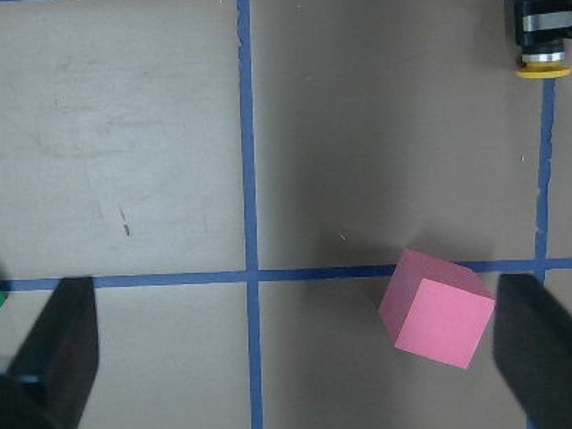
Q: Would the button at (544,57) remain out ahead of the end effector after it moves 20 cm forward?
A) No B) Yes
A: B) Yes
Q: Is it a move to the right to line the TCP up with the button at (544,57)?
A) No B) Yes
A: B) Yes
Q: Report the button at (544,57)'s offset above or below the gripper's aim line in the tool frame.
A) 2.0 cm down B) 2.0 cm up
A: B) 2.0 cm up
